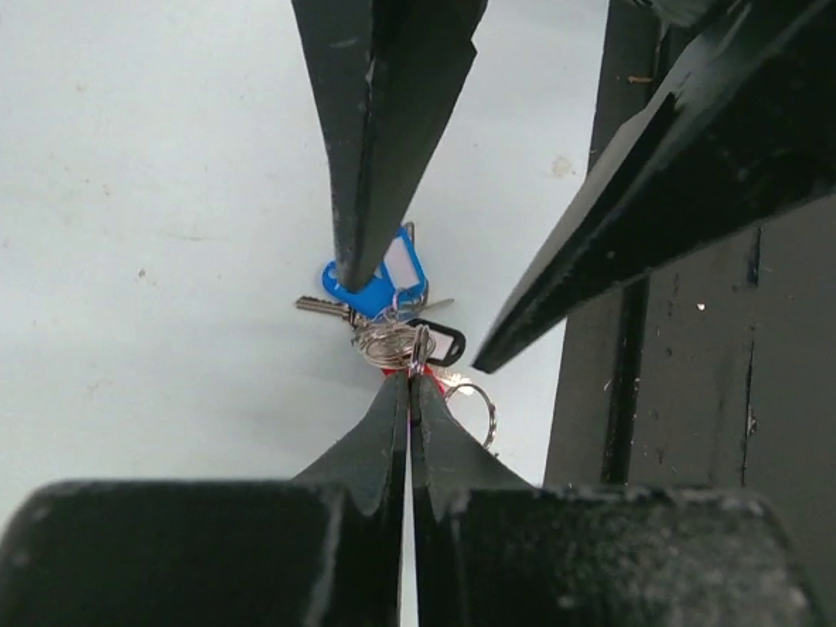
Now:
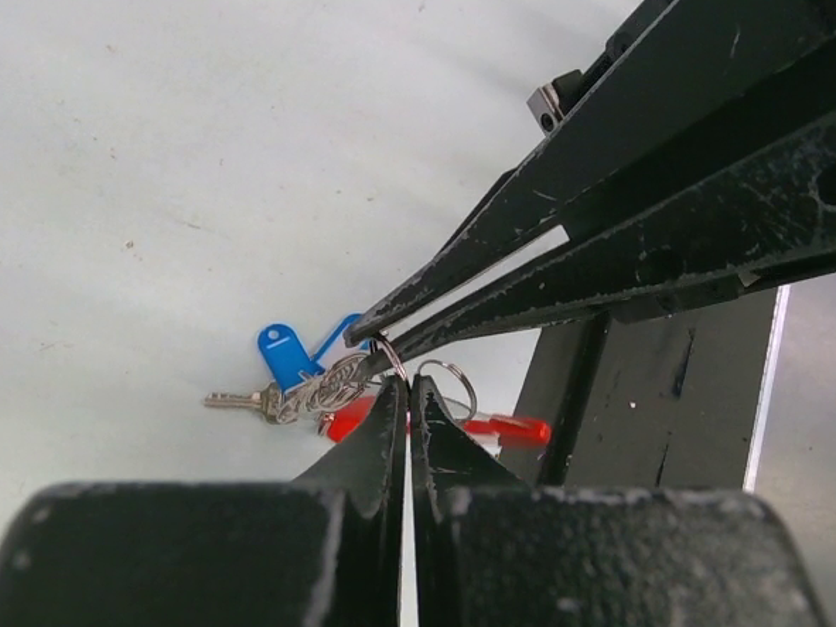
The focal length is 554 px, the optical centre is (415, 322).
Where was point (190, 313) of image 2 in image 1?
[211, 324]
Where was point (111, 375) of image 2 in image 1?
[154, 402]
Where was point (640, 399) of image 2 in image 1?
[709, 298]
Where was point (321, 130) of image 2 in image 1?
[296, 105]
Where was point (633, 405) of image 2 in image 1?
[701, 307]
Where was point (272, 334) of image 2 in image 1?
moved
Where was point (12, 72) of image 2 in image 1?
[2, 141]
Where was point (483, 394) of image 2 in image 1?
hidden
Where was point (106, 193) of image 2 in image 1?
[109, 230]
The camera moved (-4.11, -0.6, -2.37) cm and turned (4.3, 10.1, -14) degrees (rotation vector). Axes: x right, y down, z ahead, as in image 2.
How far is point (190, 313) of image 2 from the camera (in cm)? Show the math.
Same point in image 1: (211, 324)
Lens distortion: small
Without the rotation = (211, 324) rotated by (-4.3, -10.1, 14) degrees = (93, 301)
Parallax in x = 93 - 190 = -97 px
Pixels from centre = 93 - 415 = -322 px
Depth = (focal length * move right - pixels from centre * move ahead) / parallax = (554 * (-4.11) - (-322) * (-2.37)) / (-97) = (-2276.94 - 763.14) / (-97) = -3040.08 / (-97) = 31.3 cm
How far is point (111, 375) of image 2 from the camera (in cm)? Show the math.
Same point in image 1: (154, 402)
Lens distortion: small
Without the rotation = (154, 402) rotated by (-4.3, -10.1, 14) degrees = (1, 369)
Parallax in x = 1 - 111 = -110 px
Pixels from centre = 1 - 415 = -414 px
Depth = (focal length * move right - pixels from centre * move ahead) / parallax = (554 * (-4.11) - (-414) * (-2.37)) / (-110) = (-2276.94 - 981.18) / (-110) = -3258.12 / (-110) = 29.6 cm
